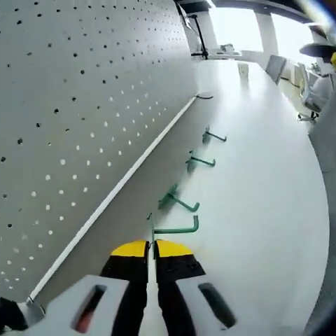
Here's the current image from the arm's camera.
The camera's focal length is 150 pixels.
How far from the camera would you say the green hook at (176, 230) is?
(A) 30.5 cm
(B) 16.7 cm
(B)
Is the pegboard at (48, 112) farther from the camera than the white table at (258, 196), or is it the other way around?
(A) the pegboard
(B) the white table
(B)
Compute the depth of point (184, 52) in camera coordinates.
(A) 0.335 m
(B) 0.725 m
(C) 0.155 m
(A)
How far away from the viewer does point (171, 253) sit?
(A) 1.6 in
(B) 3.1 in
(B)
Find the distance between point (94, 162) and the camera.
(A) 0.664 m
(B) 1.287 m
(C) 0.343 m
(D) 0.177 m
(D)
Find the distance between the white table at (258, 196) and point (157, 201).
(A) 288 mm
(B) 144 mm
(B)
